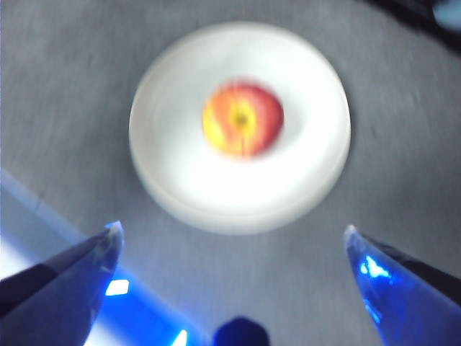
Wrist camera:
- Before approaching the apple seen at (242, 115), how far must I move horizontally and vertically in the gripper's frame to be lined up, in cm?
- The sideways and vertical offset from the gripper's axis to the apple seen at (242, 115) is 0.5 centimeters to the right and 2.1 centimeters up.
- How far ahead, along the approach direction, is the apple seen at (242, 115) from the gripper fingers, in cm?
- I'd say 13.9 centimeters.
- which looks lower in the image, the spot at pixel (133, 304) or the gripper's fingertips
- In the image, the spot at pixel (133, 304) appears lower than the gripper's fingertips.
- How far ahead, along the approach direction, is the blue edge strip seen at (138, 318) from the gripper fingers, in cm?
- I'd say 11.1 centimeters.
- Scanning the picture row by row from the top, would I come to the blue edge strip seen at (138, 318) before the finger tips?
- No.
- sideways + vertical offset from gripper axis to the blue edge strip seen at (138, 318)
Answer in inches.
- Move 3.4 inches to the left and 6.2 inches down.
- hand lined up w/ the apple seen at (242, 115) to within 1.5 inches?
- Yes.
